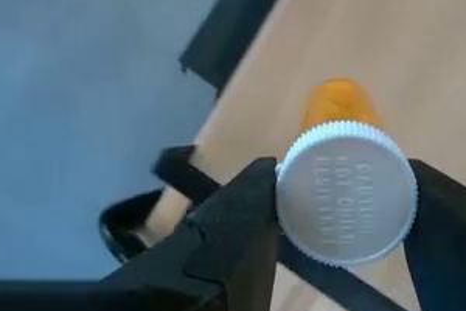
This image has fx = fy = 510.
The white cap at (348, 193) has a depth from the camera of 88 mm.
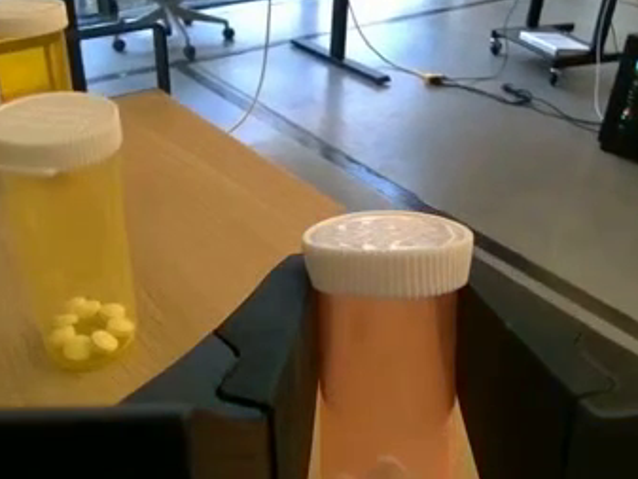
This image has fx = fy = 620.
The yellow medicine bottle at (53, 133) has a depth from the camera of 119 mm.
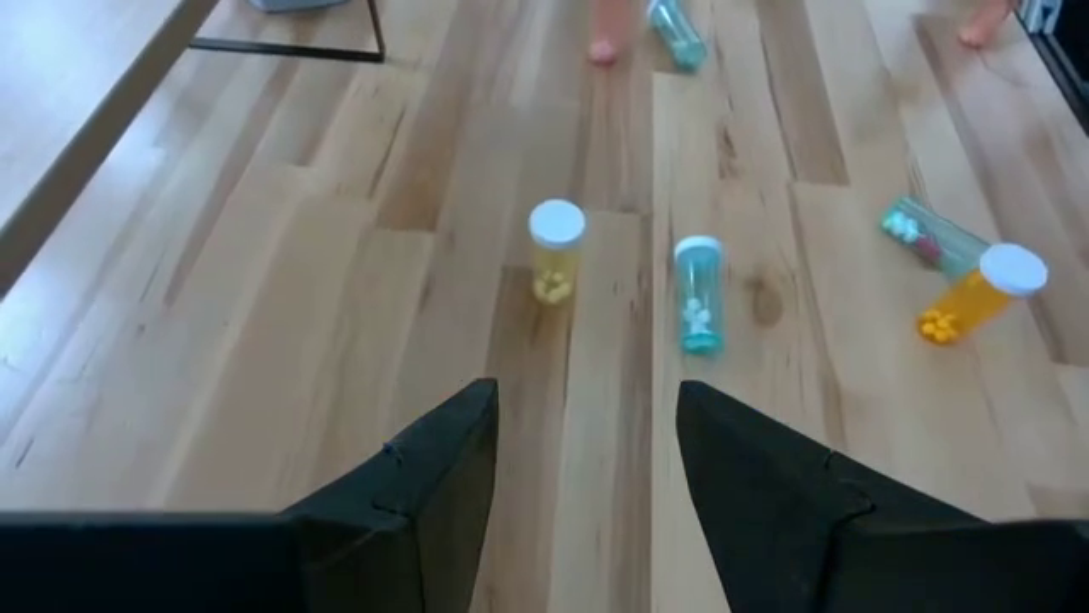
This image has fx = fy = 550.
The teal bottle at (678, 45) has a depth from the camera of 419 mm.
